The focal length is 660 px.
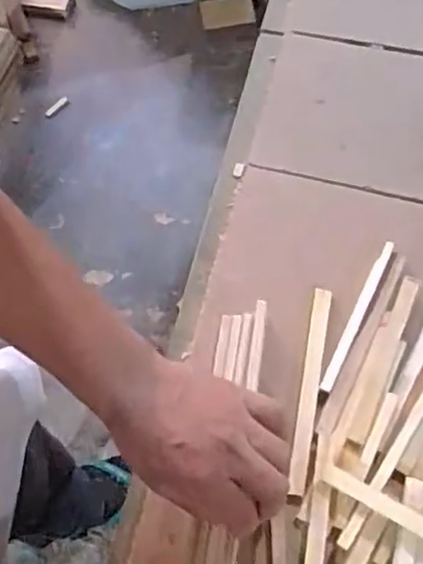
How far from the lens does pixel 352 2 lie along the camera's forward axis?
658 millimetres

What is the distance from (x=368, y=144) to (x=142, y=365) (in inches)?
12.25

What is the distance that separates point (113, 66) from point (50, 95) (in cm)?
16.9

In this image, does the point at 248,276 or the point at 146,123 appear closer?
the point at 248,276

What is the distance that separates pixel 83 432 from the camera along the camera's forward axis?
4.280 feet

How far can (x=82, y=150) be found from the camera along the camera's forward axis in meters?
1.519

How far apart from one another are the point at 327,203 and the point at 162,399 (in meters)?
0.252

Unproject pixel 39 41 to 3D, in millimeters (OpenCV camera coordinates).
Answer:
(-435, -607, 1633)

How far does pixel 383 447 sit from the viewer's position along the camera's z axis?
1.703 ft

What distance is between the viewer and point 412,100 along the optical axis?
61.7 centimetres

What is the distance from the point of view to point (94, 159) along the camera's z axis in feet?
4.953

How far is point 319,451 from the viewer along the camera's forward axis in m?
0.517

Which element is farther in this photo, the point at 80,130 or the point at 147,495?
the point at 80,130

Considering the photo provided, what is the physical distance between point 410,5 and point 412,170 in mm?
183

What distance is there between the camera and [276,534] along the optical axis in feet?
1.726

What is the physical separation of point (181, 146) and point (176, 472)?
3.661 feet

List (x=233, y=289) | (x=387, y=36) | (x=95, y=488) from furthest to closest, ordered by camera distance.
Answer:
(x=95, y=488)
(x=387, y=36)
(x=233, y=289)

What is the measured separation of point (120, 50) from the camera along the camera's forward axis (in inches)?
62.60

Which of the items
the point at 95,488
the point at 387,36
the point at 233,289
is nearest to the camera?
the point at 233,289

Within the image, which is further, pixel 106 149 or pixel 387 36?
pixel 106 149

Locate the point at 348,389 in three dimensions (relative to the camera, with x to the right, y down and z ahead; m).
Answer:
(0.109, 0.085, 0.537)

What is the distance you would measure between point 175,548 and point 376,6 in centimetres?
53.4

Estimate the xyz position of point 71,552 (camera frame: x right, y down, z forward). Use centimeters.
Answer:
(-26.5, 50.8, 125.7)
